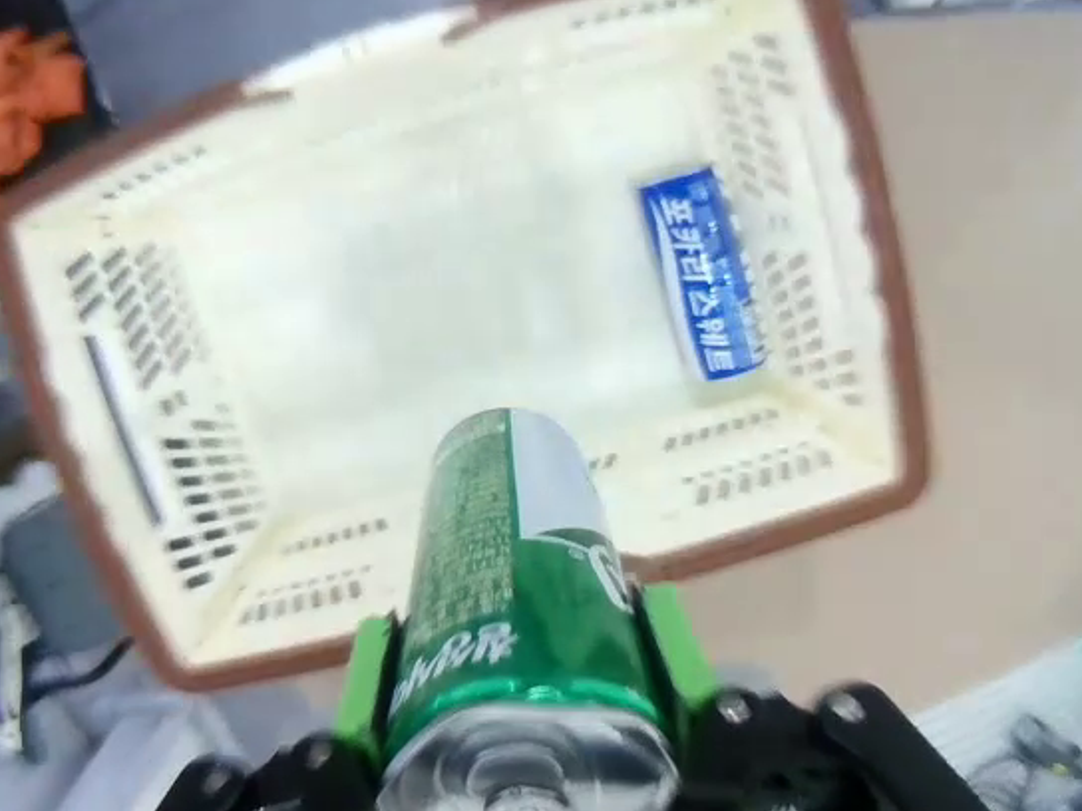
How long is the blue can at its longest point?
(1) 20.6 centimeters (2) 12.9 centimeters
(2)
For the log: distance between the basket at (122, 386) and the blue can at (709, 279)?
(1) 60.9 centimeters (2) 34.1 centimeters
(2)
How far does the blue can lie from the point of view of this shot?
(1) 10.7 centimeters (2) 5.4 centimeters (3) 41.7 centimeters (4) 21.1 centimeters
(3)
